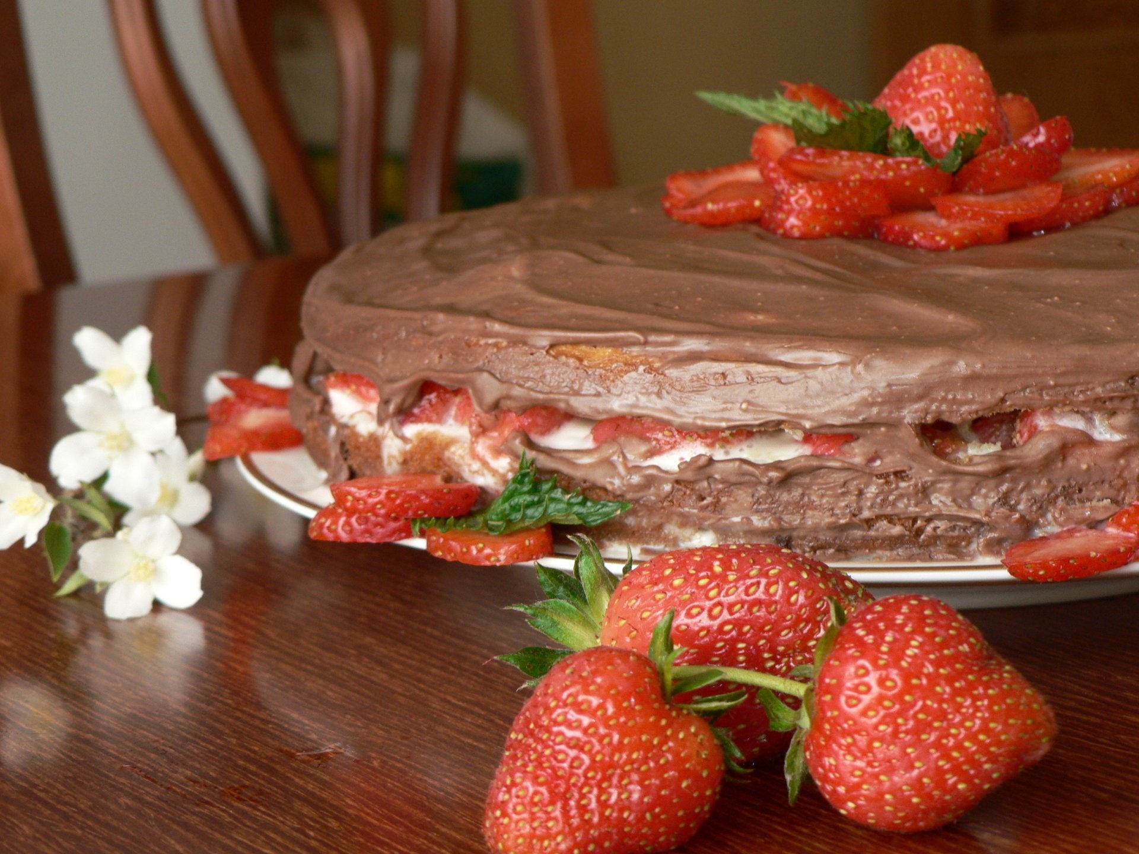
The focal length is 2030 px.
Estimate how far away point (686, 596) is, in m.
0.296
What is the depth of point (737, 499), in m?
0.362
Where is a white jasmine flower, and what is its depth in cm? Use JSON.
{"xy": [142, 569], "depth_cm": 38.0}
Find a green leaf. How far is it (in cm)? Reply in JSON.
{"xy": [530, 507], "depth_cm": 36.7}
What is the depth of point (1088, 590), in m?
0.353
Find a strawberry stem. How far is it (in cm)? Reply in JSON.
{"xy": [745, 678], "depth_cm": 28.6}
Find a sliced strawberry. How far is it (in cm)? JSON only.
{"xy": [872, 166], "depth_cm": 40.3}
